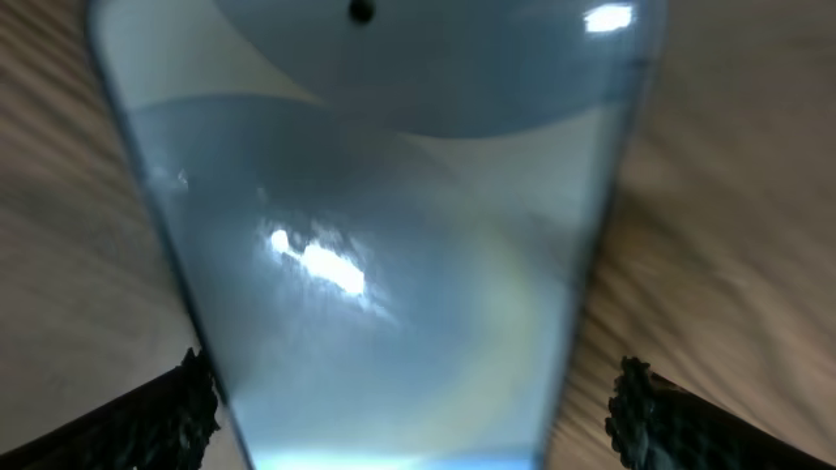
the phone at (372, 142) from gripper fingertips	5.5 cm.
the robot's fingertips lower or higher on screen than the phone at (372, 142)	Lower.
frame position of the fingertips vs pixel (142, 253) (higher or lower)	Lower.
